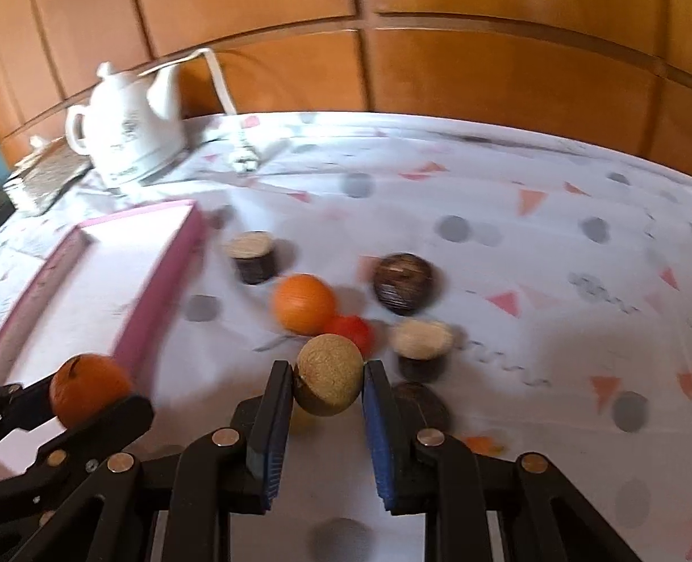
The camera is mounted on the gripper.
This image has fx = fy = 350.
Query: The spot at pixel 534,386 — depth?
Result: It's roughly 0.183 m from the lens.
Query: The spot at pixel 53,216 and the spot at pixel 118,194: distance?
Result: I'd say 0.167 m.
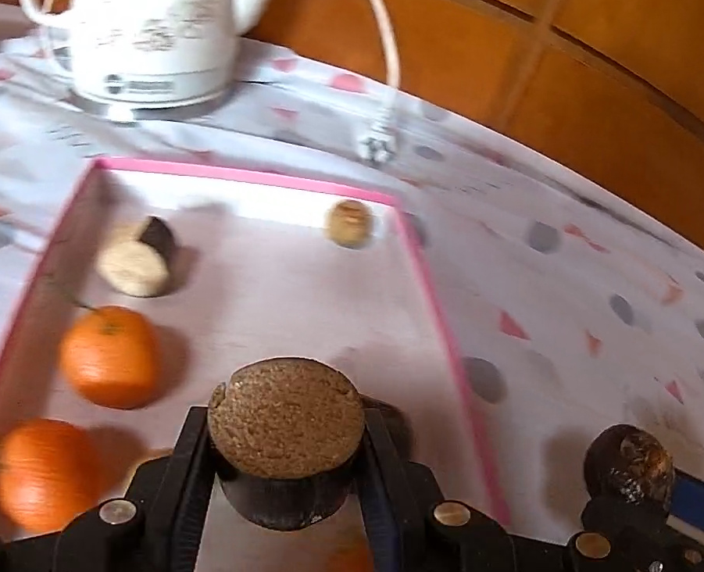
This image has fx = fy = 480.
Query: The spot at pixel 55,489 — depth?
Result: It's roughly 0.110 m from the lens.
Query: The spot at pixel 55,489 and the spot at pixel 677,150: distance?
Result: I'd say 0.636 m.
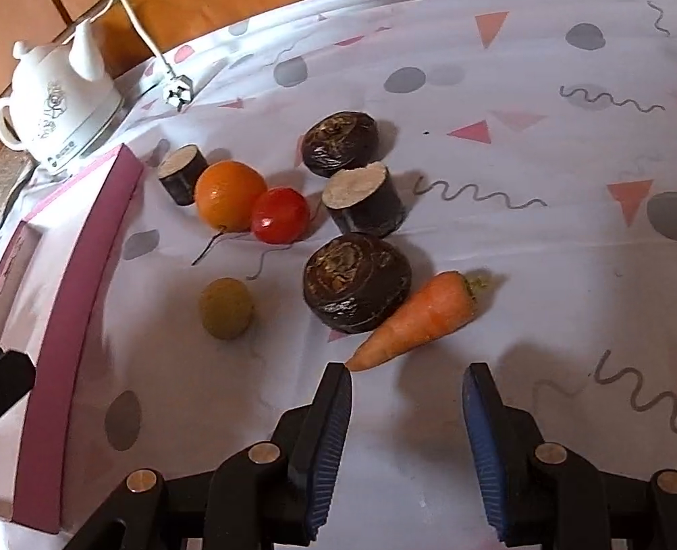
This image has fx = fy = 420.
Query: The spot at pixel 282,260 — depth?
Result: It's roughly 0.203 m from the lens.
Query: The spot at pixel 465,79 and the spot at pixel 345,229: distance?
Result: I'd say 0.147 m.
